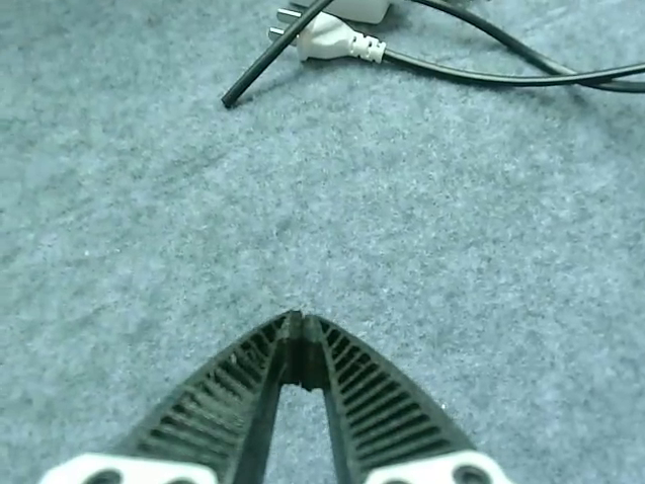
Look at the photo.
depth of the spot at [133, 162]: 19.5 cm
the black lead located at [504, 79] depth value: 19.8 cm
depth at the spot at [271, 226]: 18.2 cm
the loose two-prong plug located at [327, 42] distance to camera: 20.6 cm
